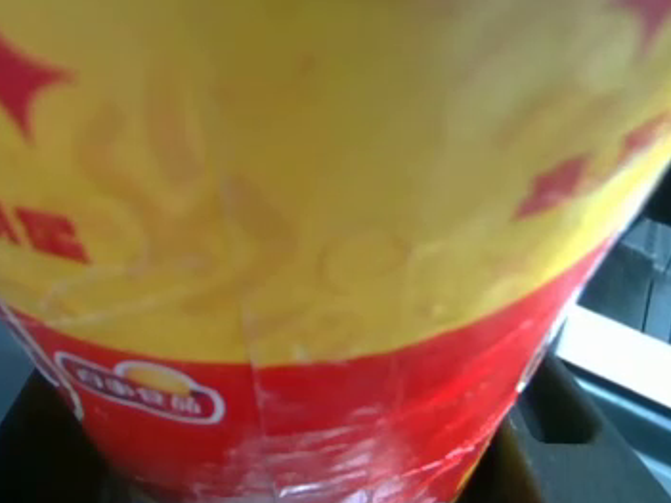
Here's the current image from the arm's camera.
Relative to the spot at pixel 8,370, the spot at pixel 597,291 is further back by 18.5 cm.
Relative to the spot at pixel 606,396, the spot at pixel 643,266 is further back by 6.7 cm.
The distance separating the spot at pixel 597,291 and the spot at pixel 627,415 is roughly 8.3 cm.
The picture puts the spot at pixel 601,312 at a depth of 43.1 cm.
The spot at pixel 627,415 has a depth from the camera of 39.8 cm.
